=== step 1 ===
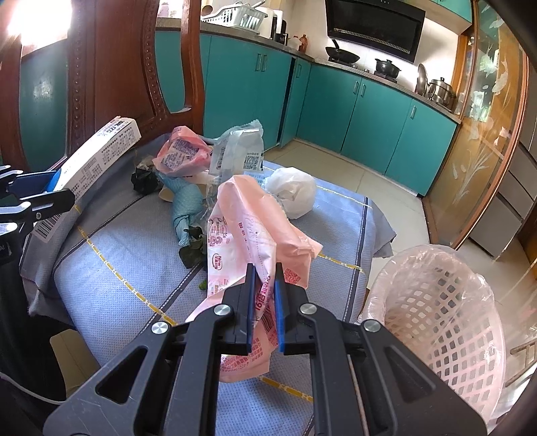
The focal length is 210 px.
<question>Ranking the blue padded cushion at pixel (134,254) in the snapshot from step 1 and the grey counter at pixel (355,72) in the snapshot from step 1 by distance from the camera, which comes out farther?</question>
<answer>grey counter</answer>
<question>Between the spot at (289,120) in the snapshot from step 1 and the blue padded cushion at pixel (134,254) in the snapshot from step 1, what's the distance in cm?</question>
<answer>152.4</answer>
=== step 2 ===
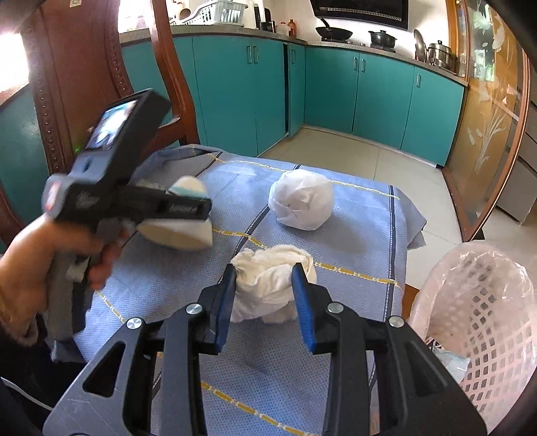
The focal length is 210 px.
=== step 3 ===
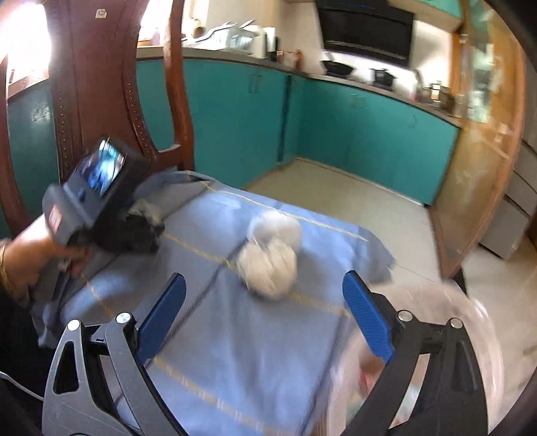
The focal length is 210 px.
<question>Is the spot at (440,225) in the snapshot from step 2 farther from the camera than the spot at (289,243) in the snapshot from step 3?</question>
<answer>Yes</answer>
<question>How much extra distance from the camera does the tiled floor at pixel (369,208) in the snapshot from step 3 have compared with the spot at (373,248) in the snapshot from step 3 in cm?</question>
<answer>92.3</answer>
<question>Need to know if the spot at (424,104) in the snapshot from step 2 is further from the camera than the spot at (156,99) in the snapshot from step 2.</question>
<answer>Yes</answer>
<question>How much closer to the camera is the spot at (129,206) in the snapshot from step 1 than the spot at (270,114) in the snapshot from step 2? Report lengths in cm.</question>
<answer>86.6</answer>
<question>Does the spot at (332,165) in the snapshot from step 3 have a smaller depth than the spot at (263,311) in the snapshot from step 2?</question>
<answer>No</answer>
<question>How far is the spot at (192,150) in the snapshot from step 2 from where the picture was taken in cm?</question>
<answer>38.2</answer>
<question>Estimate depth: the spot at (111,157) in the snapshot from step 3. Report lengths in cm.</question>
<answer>15.7</answer>
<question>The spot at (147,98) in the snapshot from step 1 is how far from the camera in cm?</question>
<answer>27.4</answer>
